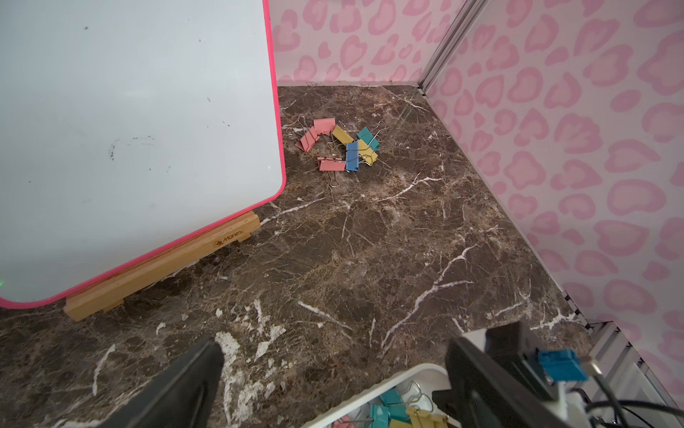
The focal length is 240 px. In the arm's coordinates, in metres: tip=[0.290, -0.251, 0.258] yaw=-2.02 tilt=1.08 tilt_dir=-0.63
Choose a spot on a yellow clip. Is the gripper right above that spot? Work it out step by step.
Yellow clip: pixel (338, 131)
Spot straight below the gripper: (273, 370)
Offset right in the picture ≈ 0.076 m
Offset up in the picture ≈ 0.388 m
Picture right, in the arm's axes = (cos(yaw), sin(yaw)) = (cos(-2.02), sin(-2.02)) = (-0.434, -0.901)
Picture up, in the arm's axes = (-sin(yaw), cos(yaw)) = (0.901, -0.434)
Move = offset right × picture right + offset up × picture up = 0.076 × (-0.434, -0.901) + 0.388 × (0.901, -0.434) = (0.317, -0.237) m
Goal = tip + move = (0.290, -0.251) + (0.317, -0.237) = (0.607, -0.488) m
Length of the move = √(0.317² + (-0.237)²) = 0.396 m
Lined up (within 0.02 m)? 0.396 ≥ 0.02, so no
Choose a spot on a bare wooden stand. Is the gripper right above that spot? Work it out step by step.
Bare wooden stand: pixel (103, 296)
Spot straight below the gripper: (273, 370)
Offset right in the picture ≈ -0.171 m
Offset up in the picture ≈ 0.053 m
Picture right, in the arm's axes = (cos(yaw), sin(yaw)) = (cos(-2.02), sin(-2.02)) = (-0.434, -0.901)
Picture up, in the arm's axes = (-sin(yaw), cos(yaw)) = (0.901, -0.434)
Move = offset right × picture right + offset up × picture up = -0.171 × (-0.434, -0.901) + 0.053 × (0.901, -0.434) = (0.122, 0.131) m
Goal = tip + move = (0.290, -0.251) + (0.122, 0.131) = (0.412, -0.120) m
Length of the move = √(0.122² + 0.131²) = 0.179 m
Lined up (within 0.02 m)? 0.179 ≥ 0.02, so no
